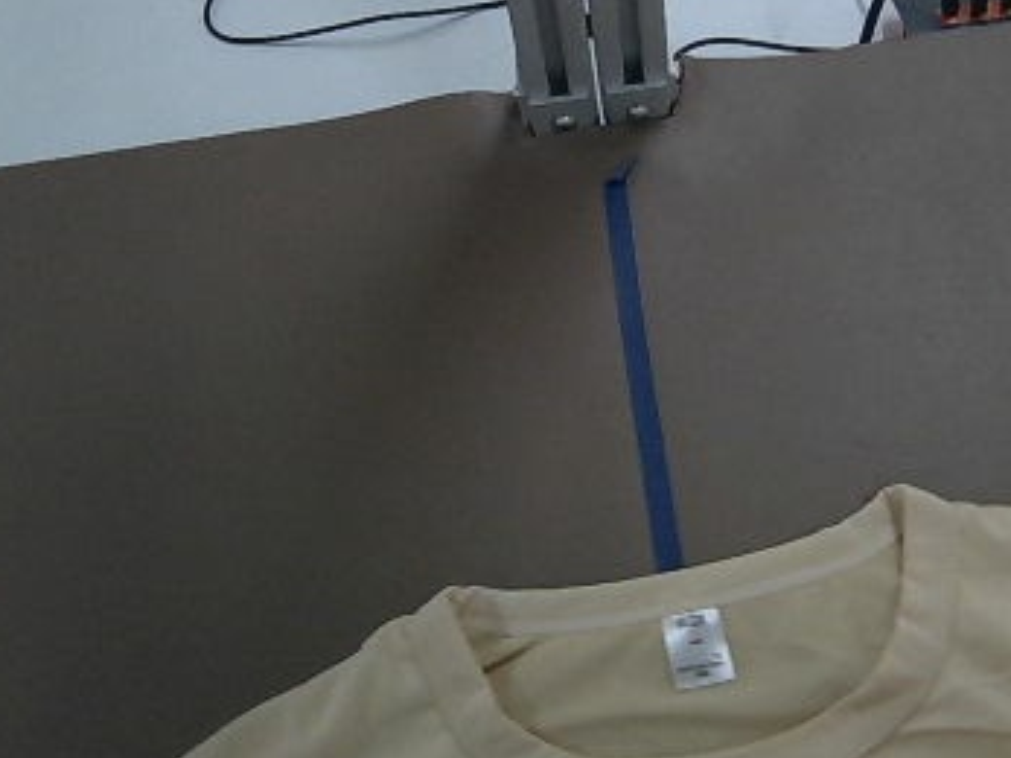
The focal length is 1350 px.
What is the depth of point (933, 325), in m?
0.521
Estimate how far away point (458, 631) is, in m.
0.467
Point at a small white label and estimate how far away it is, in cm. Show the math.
Position in the image: (694, 634)
Edge pixels: (690, 611), (705, 685)
Size in the image = sqrt((705 - 690)**2 + (685 - 611)**2) = 76 px
Actual size ~ 2.5 cm
Distance = focal length * actual size / size in the image = 1350 * 2.5 / 76 = 44.4 cm
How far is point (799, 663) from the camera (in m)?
0.456
